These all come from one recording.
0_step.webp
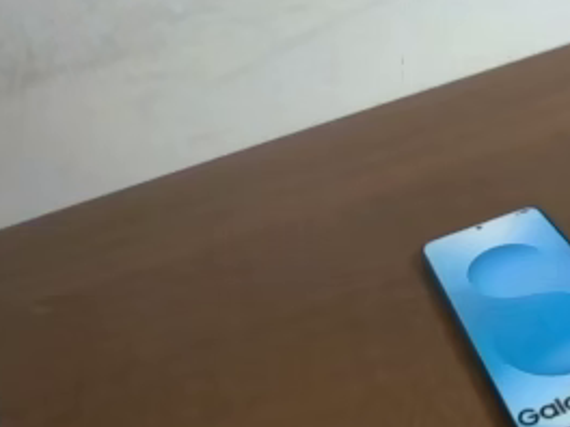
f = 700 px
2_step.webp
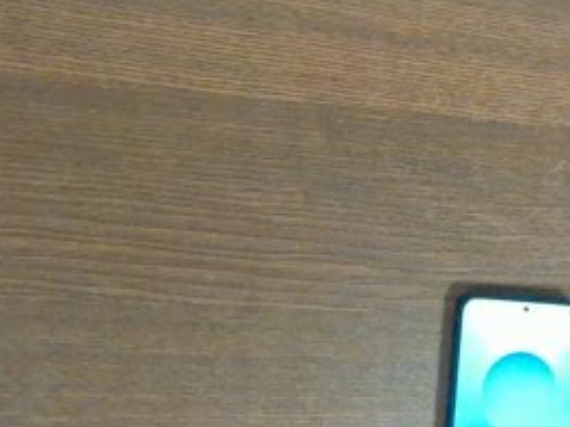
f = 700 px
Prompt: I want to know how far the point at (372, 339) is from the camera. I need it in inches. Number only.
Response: 14.2

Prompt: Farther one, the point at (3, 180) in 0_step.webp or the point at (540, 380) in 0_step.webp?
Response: point at (3, 180) in 0_step.webp

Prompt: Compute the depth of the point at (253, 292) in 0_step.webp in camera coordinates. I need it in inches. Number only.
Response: 17.5

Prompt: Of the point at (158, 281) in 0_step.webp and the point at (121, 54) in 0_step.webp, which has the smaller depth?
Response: point at (158, 281) in 0_step.webp

